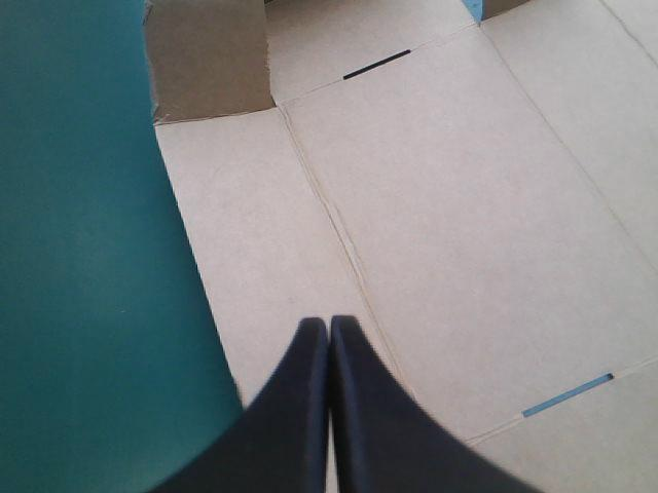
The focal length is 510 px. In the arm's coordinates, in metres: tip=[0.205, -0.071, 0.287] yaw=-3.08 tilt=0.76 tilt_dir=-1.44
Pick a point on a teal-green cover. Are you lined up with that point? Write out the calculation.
Teal-green cover: at (117, 387)
Where the gripper would land, going straight down: (354, 405)
Error right in the picture ≈ -0.158 m
Error up in the picture ≈ 0.016 m
Picture right, in the arm's axes = (cos(yaw), sin(yaw)) = (cos(-3.08), sin(-3.08)) = (-0.998, -0.062)
Picture up, in the arm's axes = (-sin(yaw), cos(yaw)) = (0.062, -0.998)
Move = error right · picture right + error up · picture up = -0.158 · (-0.998, -0.062) + 0.016 · (0.062, -0.998) = (0.159, -0.006) m
New position = tip + move = (0.205, -0.071) + (0.159, -0.006) = (0.364, -0.077) m
Distance to move = √(0.159² + (-0.006)²) = 0.159 m
Lined up (within 0.02 m)? 0.159 ≥ 0.02, so no
